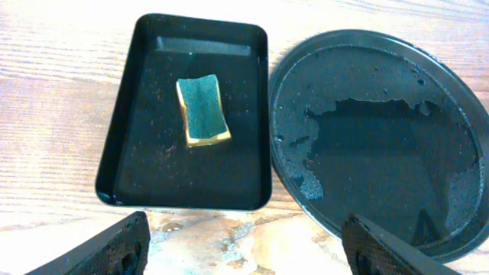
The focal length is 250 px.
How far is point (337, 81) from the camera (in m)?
0.392
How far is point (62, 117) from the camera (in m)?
0.315
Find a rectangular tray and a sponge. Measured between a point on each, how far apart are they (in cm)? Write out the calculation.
Rectangular tray: at (141, 160), depth ~ 30.5 cm
Sponge: at (203, 111), depth ~ 31.2 cm
Offset in the image plane ~ 9.7 cm
Depth offset = 31.2 - 30.5 = 0.7 cm
Total distance = sqrt(offset in the image plane**2 + depth offset**2) = sqrt(9.7**2 + 0.7**2) = 9.7 cm
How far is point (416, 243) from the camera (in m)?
0.307
